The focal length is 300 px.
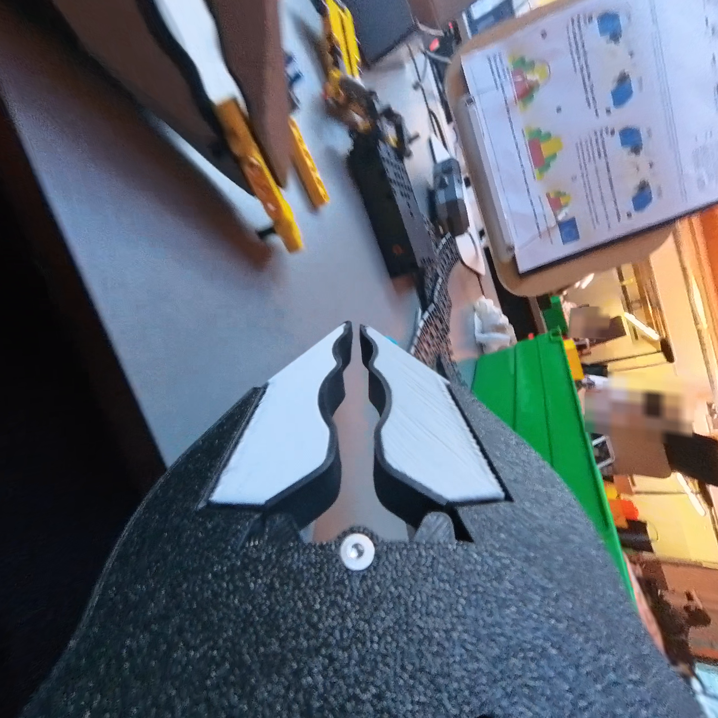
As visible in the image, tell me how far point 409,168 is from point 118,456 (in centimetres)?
40.0

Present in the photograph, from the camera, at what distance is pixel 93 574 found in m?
0.080

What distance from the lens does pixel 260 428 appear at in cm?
8.0

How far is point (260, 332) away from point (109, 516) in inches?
3.06

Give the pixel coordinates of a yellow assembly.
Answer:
(341,58)

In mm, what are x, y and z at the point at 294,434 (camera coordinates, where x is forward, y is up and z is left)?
(79, -20, 17)

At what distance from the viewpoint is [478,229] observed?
68.0 centimetres

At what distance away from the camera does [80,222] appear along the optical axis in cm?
8.8

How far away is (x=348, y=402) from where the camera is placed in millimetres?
169

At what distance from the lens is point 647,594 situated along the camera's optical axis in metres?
2.465

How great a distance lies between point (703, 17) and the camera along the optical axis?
0.378 metres

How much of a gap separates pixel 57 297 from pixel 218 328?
44 mm

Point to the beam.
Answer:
(279, 217)

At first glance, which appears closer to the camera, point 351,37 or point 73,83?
point 73,83

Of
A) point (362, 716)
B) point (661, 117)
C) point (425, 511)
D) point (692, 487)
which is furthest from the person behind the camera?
point (692, 487)

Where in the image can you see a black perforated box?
[388, 202]

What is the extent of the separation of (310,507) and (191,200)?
121 mm

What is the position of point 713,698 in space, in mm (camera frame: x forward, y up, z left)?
(3599, -4060, -4238)

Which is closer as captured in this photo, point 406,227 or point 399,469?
point 399,469

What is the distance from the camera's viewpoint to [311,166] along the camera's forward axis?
17.9 cm
